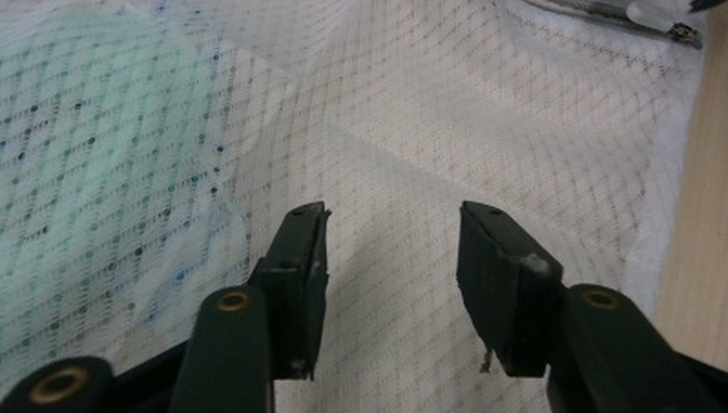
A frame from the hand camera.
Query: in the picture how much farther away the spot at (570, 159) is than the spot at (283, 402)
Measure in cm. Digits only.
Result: 3
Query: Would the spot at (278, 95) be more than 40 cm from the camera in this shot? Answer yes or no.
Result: No
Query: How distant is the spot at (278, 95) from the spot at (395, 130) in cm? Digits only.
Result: 5
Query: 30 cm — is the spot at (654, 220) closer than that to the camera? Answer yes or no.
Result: Yes
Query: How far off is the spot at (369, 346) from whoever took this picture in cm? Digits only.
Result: 12
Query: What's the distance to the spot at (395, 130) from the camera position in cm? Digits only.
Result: 15
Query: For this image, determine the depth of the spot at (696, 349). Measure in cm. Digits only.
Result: 13
